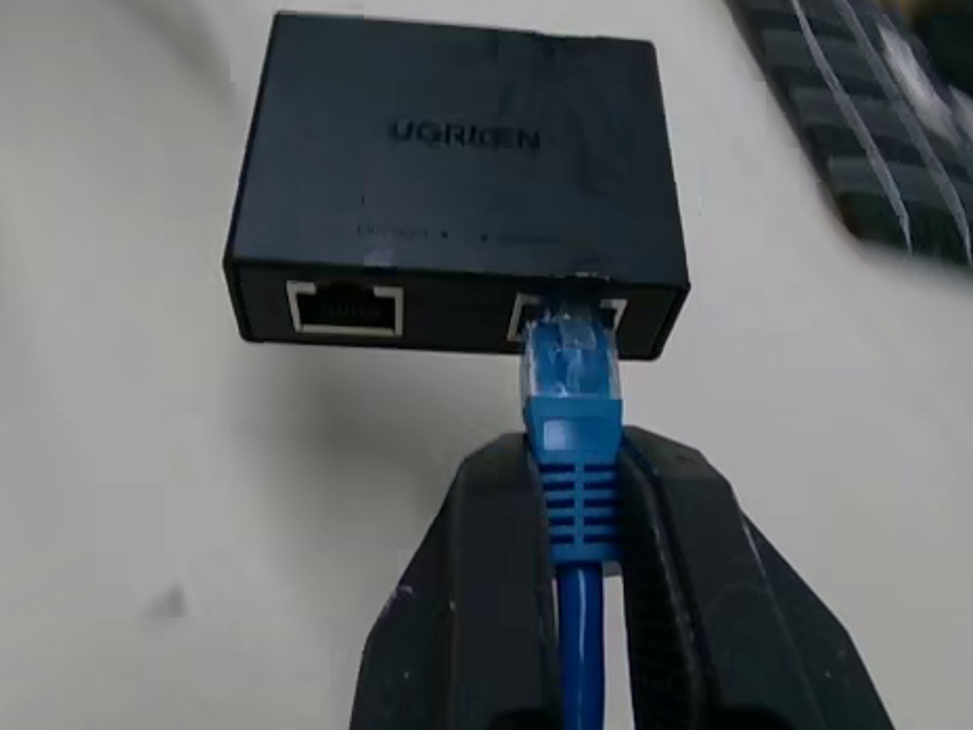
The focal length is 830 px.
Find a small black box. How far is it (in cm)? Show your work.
Position in the image: (448, 178)
Edge pixels: (244, 175), (676, 202)
Apparent size = √((676 - 244)² + (202 - 175)²) = 433 px
Physical size ≈ 5.8 cm
Depth = focal length · physical size / apparent size = 830 · 5.8 / 433 = 11.1 cm
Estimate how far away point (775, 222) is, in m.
0.32
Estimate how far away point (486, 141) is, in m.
0.11
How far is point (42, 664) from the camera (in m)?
0.12
